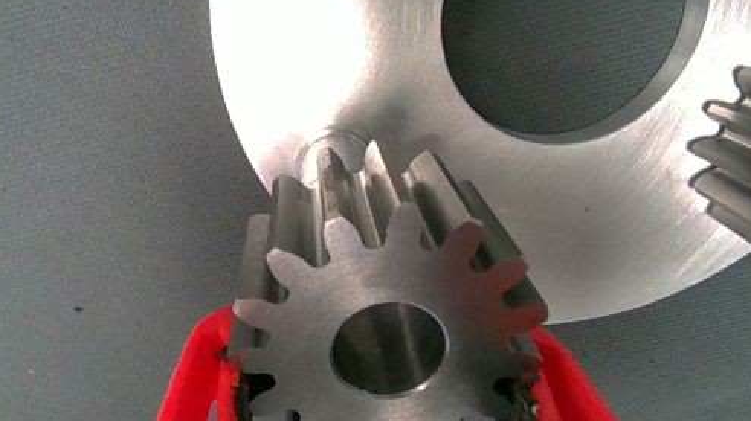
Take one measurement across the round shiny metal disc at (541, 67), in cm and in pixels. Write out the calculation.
True size ~ 10.3 cm
Edge pixels: (219, 67), (733, 67)
Apparent size = 733 - 219 = 514 px
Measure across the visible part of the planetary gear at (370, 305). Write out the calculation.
True size ~ 3.7 cm
Edge pixels: (242, 283), (526, 333)
Apparent size = sqrt((526 - 242)**2 + (333 - 283)**2) = 288 px
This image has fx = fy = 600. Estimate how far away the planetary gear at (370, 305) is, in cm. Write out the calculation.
Distance from the camera = focal length * true size / apparent size = 600 * 3.7 / 288 = 7.7 cm
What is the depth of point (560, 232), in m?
0.130
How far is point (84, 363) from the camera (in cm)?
14.7
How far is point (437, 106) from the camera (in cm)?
12.0
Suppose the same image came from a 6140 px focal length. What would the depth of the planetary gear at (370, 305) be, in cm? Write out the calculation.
Distance from the camera = focal length * true size / apparent size = 6140 * 3.7 / 288 = 78.9 cm
